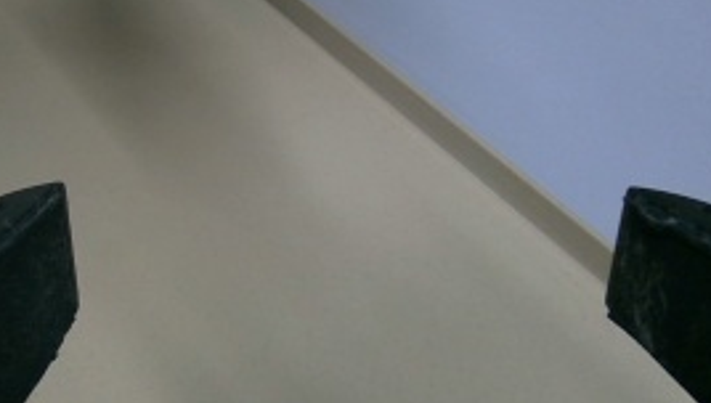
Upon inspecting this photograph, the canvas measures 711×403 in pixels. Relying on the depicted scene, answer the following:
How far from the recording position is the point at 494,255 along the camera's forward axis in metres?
0.23

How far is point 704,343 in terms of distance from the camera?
0.267ft

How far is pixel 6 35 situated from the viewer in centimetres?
26.8

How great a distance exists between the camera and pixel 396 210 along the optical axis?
23.3 centimetres

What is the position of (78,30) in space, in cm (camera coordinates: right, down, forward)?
(-14.0, -8.6, 27.3)

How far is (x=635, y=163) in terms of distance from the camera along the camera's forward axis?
25.7 centimetres

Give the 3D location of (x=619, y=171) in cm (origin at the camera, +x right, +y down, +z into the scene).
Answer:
(10.9, -1.3, 25.4)

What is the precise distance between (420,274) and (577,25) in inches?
6.60

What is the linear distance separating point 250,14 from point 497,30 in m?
0.12

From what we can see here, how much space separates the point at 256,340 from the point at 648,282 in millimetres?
140

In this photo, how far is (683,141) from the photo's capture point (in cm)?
26.5

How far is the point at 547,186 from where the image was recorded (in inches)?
9.72

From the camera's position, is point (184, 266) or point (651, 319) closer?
point (651, 319)

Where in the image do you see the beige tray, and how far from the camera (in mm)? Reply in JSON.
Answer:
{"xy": [234, 200], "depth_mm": 229}

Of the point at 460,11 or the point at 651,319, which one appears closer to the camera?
the point at 651,319

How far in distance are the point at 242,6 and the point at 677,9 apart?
22.6 centimetres

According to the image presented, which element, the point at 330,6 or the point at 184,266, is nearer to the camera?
the point at 184,266

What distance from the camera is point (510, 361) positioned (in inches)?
8.08
